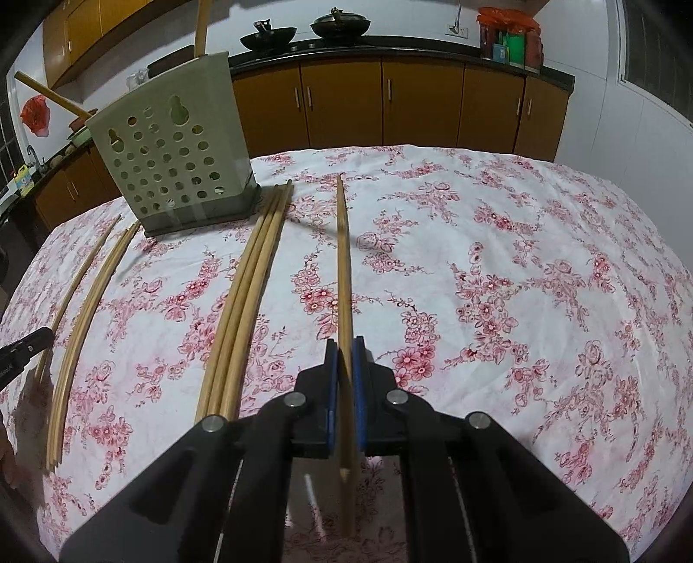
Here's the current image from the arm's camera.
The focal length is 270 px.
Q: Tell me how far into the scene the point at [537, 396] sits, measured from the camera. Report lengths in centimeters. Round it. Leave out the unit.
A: 10
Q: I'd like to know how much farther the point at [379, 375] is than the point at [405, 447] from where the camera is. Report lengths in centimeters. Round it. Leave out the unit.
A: 3
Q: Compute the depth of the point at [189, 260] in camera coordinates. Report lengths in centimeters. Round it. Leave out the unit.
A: 19
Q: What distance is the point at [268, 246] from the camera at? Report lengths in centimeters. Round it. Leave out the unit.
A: 19
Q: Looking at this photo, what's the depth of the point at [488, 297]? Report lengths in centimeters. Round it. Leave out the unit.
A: 15
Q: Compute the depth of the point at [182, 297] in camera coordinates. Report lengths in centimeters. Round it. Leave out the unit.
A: 16
